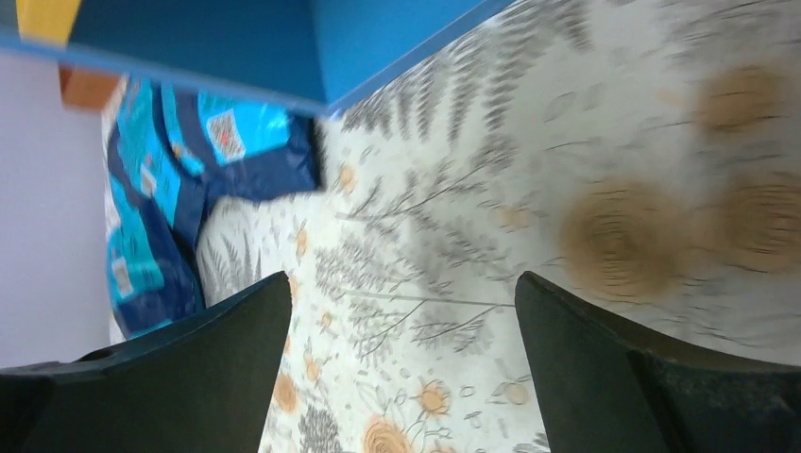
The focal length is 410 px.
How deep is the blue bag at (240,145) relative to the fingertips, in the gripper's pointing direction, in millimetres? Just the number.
131
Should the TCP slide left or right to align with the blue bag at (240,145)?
left
